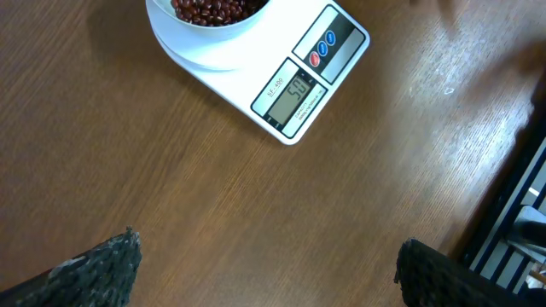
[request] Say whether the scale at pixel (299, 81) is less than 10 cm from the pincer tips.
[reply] No
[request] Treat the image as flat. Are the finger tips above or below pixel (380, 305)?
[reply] Above
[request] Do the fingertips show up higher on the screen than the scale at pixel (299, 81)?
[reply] No
